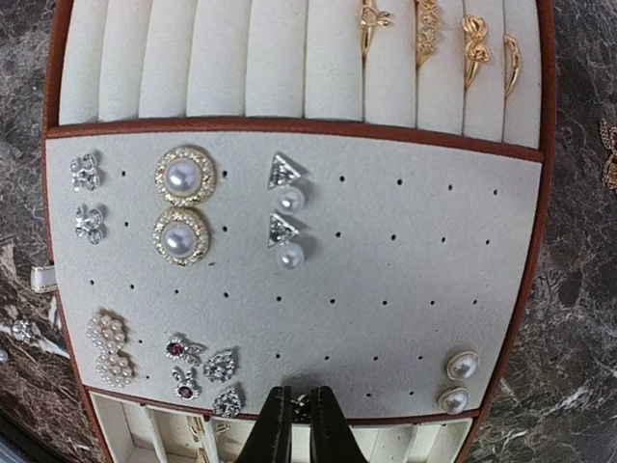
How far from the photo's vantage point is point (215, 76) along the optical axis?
0.075 meters

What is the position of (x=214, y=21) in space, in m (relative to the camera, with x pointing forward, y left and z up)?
(0.073, 0.022, 0.055)

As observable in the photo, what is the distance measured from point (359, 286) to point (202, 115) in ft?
0.197

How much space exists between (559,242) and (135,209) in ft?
0.502

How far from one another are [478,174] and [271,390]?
0.273ft

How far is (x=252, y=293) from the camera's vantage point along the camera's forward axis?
0.087 meters

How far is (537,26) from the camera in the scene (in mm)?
70

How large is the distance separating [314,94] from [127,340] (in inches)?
3.56

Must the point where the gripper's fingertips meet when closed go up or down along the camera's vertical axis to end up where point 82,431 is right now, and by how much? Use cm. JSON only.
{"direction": "down", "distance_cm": 5.9}

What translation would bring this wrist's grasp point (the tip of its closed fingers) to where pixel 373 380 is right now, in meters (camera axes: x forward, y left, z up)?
(-0.001, -0.022, 0.007)

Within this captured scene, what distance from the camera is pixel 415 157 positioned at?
78 mm

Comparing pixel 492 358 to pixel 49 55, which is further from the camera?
pixel 492 358

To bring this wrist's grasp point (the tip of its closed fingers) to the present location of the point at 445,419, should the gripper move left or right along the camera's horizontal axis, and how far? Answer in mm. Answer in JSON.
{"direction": "right", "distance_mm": 52}

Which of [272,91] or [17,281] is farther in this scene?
[17,281]

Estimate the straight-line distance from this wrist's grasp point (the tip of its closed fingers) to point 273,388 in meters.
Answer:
0.011

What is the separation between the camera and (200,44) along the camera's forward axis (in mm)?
74

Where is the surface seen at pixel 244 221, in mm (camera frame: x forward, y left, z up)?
(82, 14, 3)

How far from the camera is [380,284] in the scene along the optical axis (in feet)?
0.281

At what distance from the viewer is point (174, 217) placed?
0.262 feet

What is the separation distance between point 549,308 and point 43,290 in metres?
0.194

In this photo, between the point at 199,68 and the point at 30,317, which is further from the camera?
the point at 30,317

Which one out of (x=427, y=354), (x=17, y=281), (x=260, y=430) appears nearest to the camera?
(x=260, y=430)

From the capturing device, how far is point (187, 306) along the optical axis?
88 mm

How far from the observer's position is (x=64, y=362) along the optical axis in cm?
12.2

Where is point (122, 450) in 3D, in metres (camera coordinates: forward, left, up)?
(0.115, 0.082, -0.101)

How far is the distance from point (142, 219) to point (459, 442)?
0.456 ft

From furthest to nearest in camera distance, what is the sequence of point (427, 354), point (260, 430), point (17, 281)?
point (17, 281)
point (427, 354)
point (260, 430)
